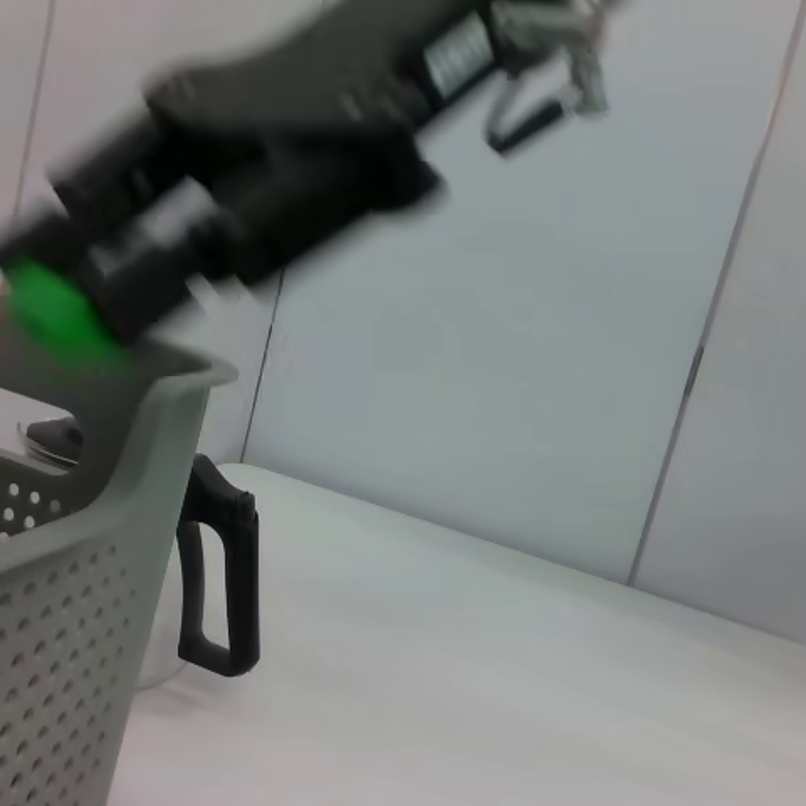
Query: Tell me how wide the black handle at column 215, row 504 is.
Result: 4.0 centimetres
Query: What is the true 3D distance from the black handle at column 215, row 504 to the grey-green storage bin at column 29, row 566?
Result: 23.3 centimetres
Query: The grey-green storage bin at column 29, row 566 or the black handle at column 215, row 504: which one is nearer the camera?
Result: the grey-green storage bin
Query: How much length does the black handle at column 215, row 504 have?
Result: 10.3 centimetres
